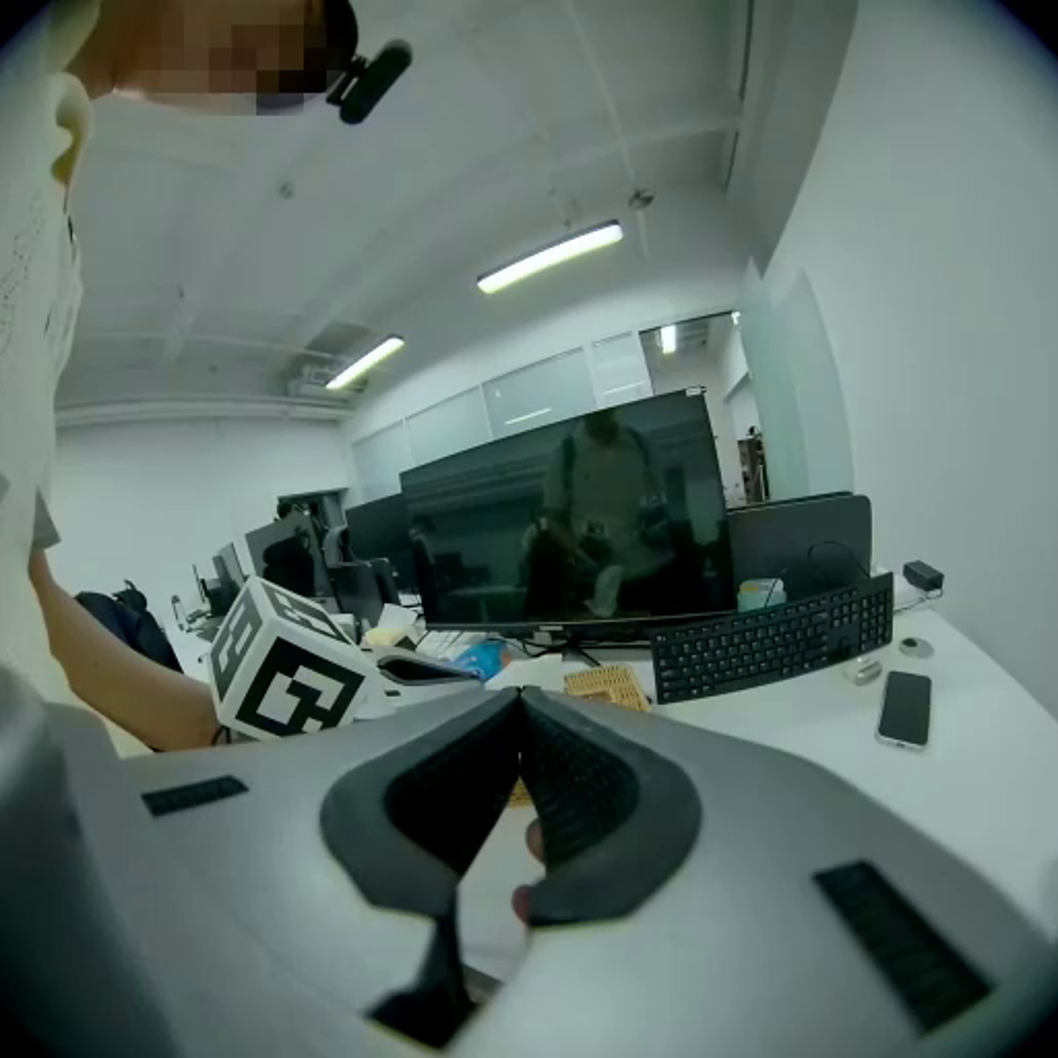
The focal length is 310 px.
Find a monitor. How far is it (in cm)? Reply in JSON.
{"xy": [589, 523], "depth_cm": 50.2}
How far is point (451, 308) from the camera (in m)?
2.963
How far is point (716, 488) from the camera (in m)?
0.419
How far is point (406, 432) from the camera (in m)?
3.594
